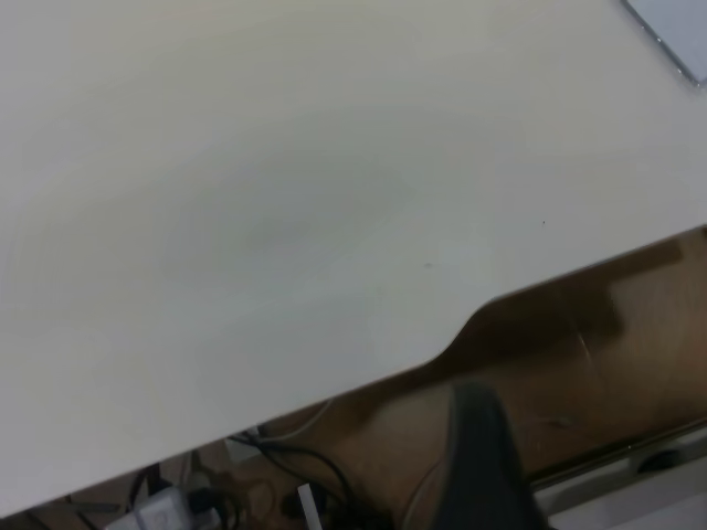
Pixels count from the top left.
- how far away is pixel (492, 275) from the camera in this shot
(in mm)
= 453
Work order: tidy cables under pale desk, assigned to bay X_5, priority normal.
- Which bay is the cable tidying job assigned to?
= Bay X_5
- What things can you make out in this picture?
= A pale tabletop, the corner of a flat grey object, a brown floor, a tangle of cables with a white plug or adapter, a blurry dark shape and a whitish structure at the lower right.
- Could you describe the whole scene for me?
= The camera looks down on a mostly bare, pale tabletop with a stepped edge, and the corner of a flat grey object shows at the top right. Below the edge is a brown floor with tangled cables and a white plug or adapter towards the left. A blurry dark shape rises from the bottom of the picture, with a whitish structure to its right.
